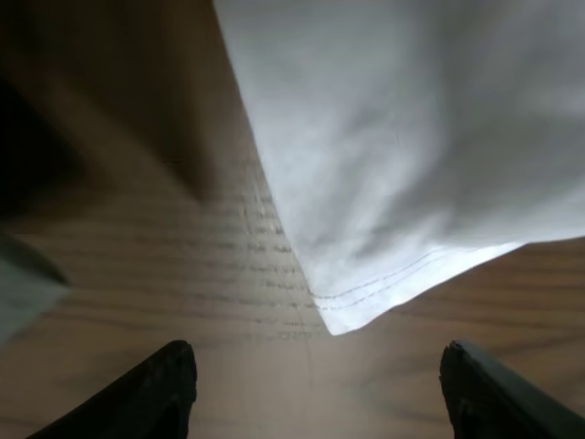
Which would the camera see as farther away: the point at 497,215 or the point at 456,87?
The point at 497,215, it's more distant.

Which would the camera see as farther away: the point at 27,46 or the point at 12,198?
The point at 12,198, it's more distant.

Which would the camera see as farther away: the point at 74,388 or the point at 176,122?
The point at 74,388, it's more distant.

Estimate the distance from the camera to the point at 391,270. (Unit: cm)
About 13.2cm from the camera.

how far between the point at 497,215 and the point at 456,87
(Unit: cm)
Looks like 4.5cm.

